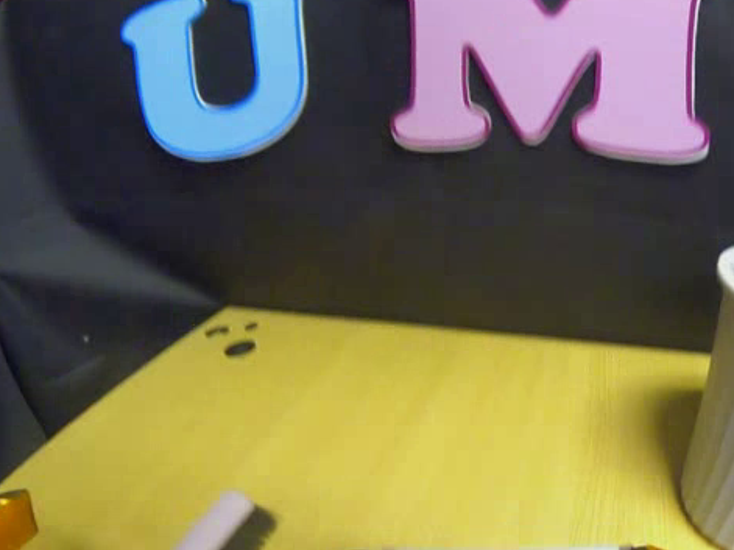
i need the depth for the surface at (572, 248)
A) 67.1 cm
B) 45.8 cm
Answer:
B) 45.8 cm
i need the depth for the surface at (533, 508)
A) 16.3 cm
B) 23.3 cm
C) 33.5 cm
D) 48.0 cm
Answer:
C) 33.5 cm
i need the depth for the surface at (504, 461)
A) 71.3 cm
B) 39.1 cm
Answer:
B) 39.1 cm
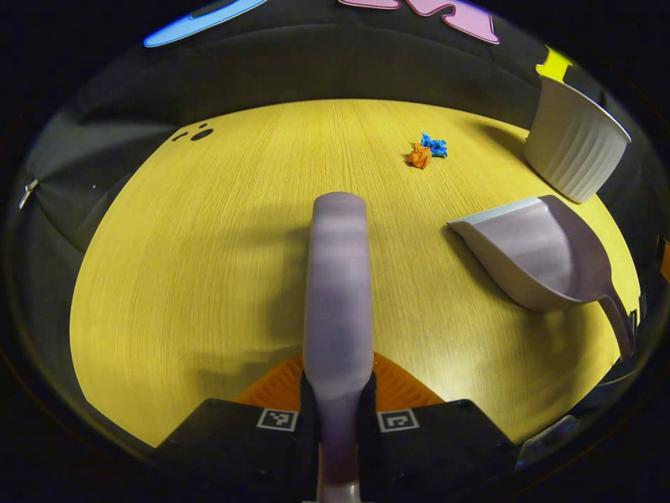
i need the depth for the surface at (405, 390)
A) 8.7 cm
B) 14.4 cm
Answer:
A) 8.7 cm
i need the depth for the surface at (162, 172)
A) 28.9 cm
B) 45.8 cm
C) 72.4 cm
Answer:
A) 28.9 cm
i need the depth for the surface at (185, 276)
A) 18.3 cm
B) 72.3 cm
C) 9.2 cm
D) 36.4 cm
Answer:
A) 18.3 cm
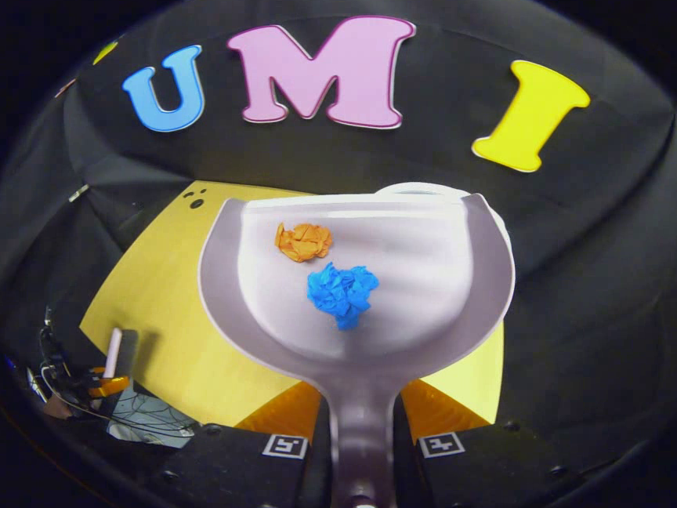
i need the depth for the surface at (161, 203)
A) 10.9 cm
B) 24.0 cm
C) 52.7 cm
D) 5.0 cm
Answer:
C) 52.7 cm
i need the depth for the surface at (316, 355)
A) 25.0 cm
B) 14.5 cm
Answer:
B) 14.5 cm
i need the depth for the surface at (492, 225)
A) 24.6 cm
B) 14.5 cm
Answer:
B) 14.5 cm
